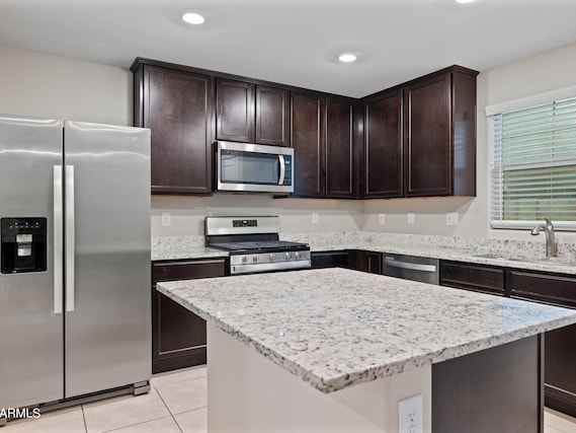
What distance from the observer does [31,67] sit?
3179mm

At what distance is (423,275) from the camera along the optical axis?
3292mm

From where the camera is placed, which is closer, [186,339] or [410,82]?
[186,339]

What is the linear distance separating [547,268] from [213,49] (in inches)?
106

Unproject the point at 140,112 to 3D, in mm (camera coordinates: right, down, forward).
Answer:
(-1154, -814, 3246)

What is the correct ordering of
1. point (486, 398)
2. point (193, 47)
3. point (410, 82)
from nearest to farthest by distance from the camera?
point (486, 398) < point (193, 47) < point (410, 82)

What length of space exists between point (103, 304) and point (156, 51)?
186 cm

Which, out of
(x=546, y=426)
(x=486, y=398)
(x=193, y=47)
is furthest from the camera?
(x=193, y=47)

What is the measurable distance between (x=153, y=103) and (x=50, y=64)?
838 millimetres

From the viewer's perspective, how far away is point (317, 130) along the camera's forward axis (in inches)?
161

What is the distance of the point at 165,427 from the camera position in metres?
2.36

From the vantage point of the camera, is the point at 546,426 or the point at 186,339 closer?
the point at 546,426

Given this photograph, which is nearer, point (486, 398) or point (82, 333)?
point (486, 398)

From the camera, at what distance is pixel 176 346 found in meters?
3.09

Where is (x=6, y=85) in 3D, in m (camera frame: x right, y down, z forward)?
(-2.09, -0.97, 3.10)

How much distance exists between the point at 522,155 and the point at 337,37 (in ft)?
5.68

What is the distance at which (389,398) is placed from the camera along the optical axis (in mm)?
890

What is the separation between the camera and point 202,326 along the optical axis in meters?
3.20

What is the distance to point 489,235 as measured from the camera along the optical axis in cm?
342

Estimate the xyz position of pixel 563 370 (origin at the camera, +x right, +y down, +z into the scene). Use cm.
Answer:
(164, 92, 245)

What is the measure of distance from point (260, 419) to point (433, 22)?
8.21ft

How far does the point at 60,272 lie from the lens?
249 cm

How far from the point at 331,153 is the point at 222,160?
1.22 m
